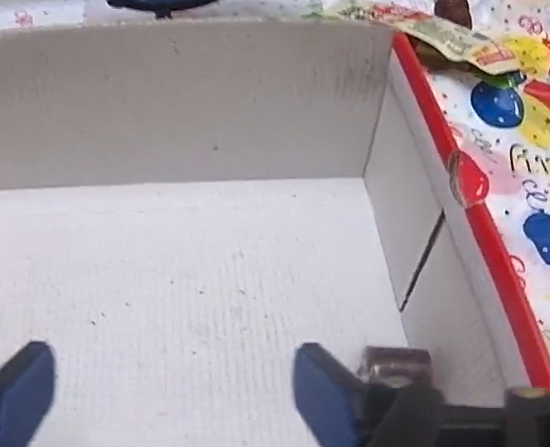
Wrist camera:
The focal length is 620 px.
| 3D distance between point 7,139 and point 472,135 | 30.5 centimeters |
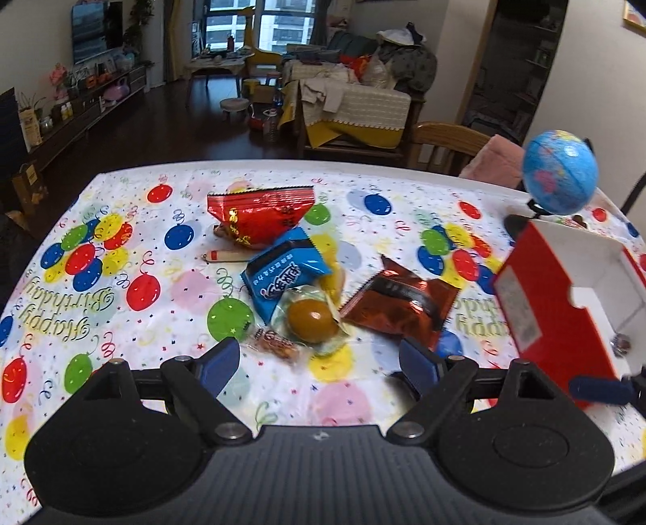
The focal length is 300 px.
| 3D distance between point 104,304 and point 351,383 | 25.8 centimeters |
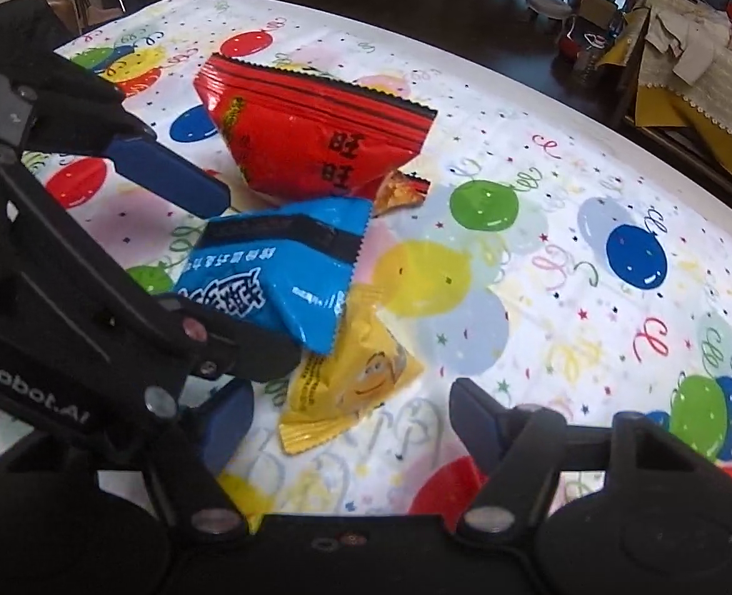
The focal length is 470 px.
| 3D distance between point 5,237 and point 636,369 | 24.0 centimeters |
